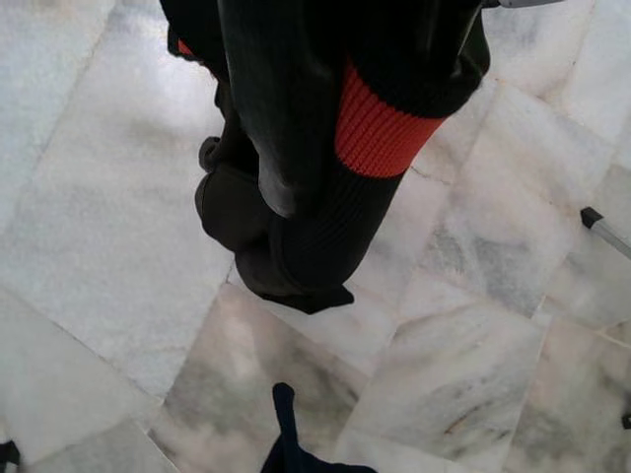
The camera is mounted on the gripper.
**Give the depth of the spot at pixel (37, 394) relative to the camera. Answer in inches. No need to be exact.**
24 in.

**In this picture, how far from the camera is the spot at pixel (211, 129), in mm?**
615 mm.

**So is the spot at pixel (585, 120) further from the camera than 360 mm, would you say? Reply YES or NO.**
YES.

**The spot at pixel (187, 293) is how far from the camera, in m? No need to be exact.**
0.64 m.

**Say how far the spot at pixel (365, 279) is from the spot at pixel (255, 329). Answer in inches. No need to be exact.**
8 in.

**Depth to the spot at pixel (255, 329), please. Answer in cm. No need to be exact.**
67 cm.

